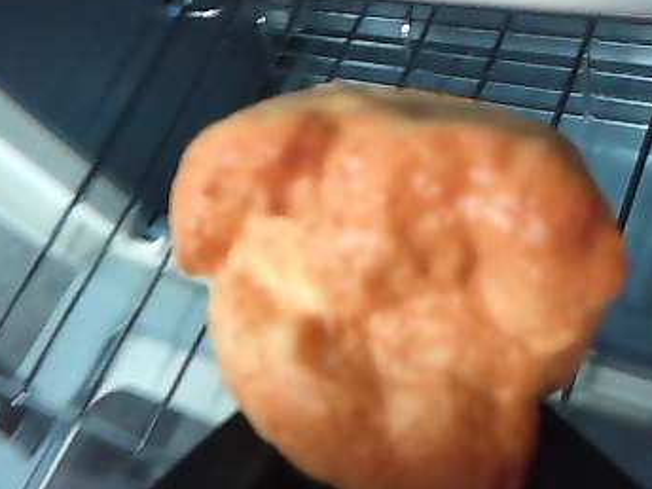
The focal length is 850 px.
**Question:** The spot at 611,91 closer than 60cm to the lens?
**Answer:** yes

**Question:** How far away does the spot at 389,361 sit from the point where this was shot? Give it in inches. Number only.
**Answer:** 3.2

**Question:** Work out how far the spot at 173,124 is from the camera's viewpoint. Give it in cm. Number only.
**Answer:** 29.4

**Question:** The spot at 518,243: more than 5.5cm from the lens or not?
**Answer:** yes

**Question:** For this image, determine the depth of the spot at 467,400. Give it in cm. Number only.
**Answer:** 8.2

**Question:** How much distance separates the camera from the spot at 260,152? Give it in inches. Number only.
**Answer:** 3.4

